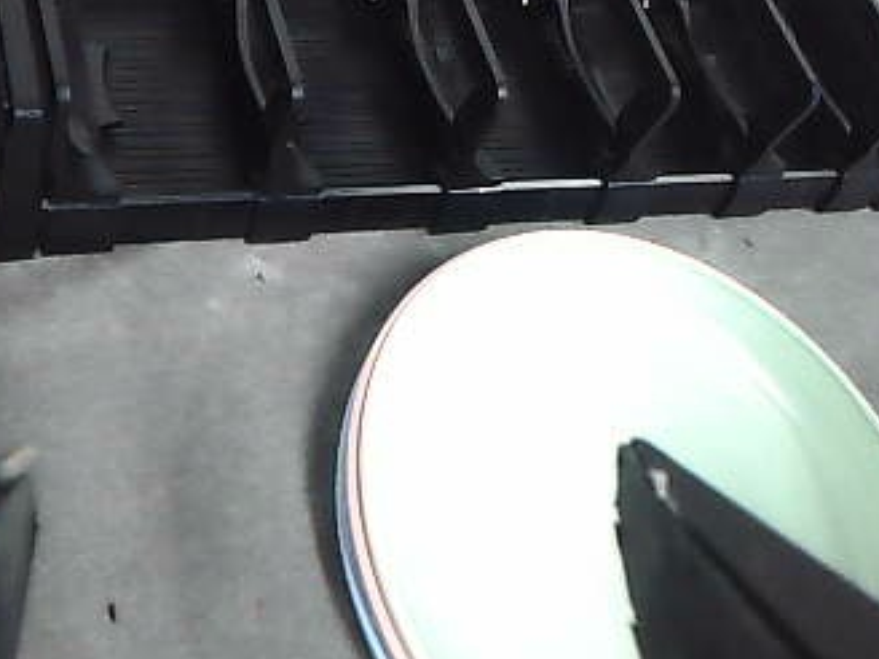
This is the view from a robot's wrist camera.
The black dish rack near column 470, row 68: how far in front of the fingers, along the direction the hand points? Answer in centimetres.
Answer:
29.1 centimetres.
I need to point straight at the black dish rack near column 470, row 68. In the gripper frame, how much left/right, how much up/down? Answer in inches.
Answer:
Right by 1.8 inches; down by 1.3 inches.
